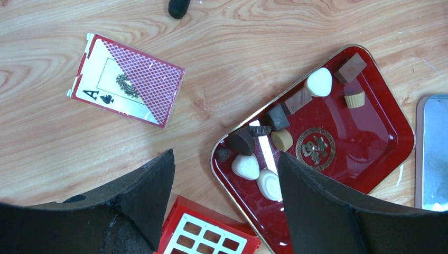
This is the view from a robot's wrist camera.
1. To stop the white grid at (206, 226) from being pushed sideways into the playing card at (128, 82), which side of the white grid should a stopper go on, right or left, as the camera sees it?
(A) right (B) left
(B) left
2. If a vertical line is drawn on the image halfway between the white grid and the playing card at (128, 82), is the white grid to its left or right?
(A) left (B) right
(B) right
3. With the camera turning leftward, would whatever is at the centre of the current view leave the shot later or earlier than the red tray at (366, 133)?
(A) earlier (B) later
(B) later
